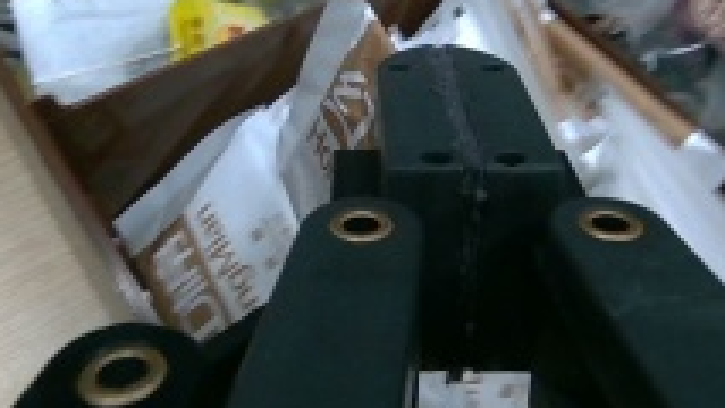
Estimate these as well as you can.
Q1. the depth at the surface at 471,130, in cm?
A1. I'd say 9.6cm.

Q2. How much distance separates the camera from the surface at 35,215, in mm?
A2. It's roughly 194mm from the lens.

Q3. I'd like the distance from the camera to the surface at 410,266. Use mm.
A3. Estimated at 73mm.

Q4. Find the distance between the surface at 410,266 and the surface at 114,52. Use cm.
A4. I get 12.3cm.

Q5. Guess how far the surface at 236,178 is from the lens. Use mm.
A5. About 165mm from the camera.

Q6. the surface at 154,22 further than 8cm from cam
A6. Yes

